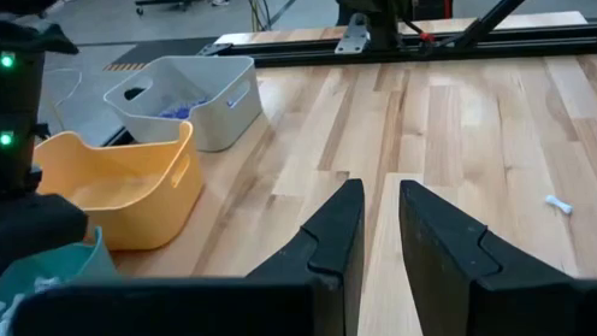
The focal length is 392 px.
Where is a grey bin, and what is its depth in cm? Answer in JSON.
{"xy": [187, 95], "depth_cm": 66.7}
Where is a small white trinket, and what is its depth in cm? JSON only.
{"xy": [559, 203], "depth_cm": 38.1}
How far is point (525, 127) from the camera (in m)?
0.487
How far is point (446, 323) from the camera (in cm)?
7.1
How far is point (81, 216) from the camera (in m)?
0.294
